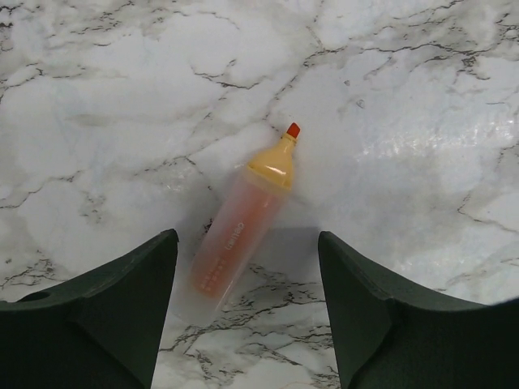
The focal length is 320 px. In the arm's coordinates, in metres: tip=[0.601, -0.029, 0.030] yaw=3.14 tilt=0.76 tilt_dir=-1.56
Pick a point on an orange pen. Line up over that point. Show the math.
Orange pen: at (242, 222)
Where the gripper would land: (247, 238)
Offset right in the picture ≈ -0.002 m
Offset up in the picture ≈ 0.009 m
Picture right, in the arm's axes = (cos(yaw), sin(yaw)) = (cos(3.14), sin(3.14)) = (-1.000, 0.002)
Picture up, in the arm's axes = (-sin(yaw), cos(yaw)) = (-0.002, -1.000)
Move = offset right · picture right + offset up · picture up = -0.002 · (-1.000, 0.002) + 0.009 · (-0.002, -1.000) = (0.002, -0.009) m
New position = tip + move = (0.601, -0.029) + (0.002, -0.009) = (0.603, -0.038) m
Length of the move = √(0.002² + (-0.009)²) = 0.009 m
Lined up before the move (within 0.02 m)? 0.009 < 0.02, so yes
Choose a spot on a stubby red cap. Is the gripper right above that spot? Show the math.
Stubby red cap: at (294, 130)
Where the gripper would land: (247, 238)
Offset right in the picture ≈ 0.021 m
Offset up in the picture ≈ 0.050 m
Picture right, in the arm's axes = (cos(yaw), sin(yaw)) = (cos(3.14), sin(3.14)) = (-1.000, 0.002)
Picture up, in the arm's axes = (-sin(yaw), cos(yaw)) = (-0.002, -1.000)
Move = offset right · picture right + offset up · picture up = 0.021 · (-1.000, 0.002) + 0.050 · (-0.002, -1.000) = (-0.021, -0.050) m
New position = tip + move = (0.601, -0.029) + (-0.021, -0.050) = (0.580, -0.079) m
Length of the move = √((-0.021)² + (-0.050)²) = 0.054 m
Lined up (within 0.02 m)? 0.054 ≥ 0.02, so no
